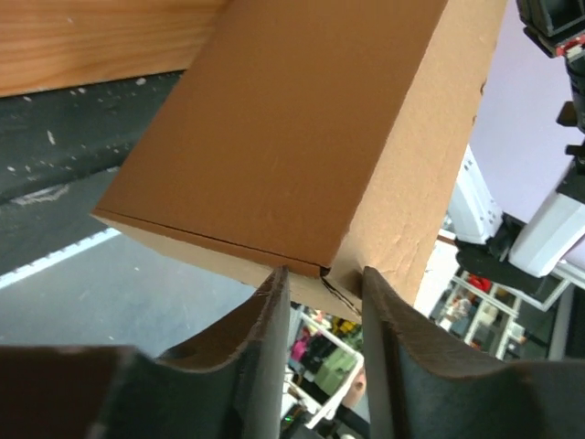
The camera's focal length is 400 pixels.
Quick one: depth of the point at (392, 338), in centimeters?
7.8 centimeters
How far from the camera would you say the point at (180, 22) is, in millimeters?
296 millimeters
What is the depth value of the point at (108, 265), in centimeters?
36.0 centimeters
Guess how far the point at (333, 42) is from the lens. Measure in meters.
0.196 meters
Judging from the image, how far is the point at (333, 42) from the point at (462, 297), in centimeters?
397.0 centimeters
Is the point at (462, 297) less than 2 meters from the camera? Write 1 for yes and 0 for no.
0
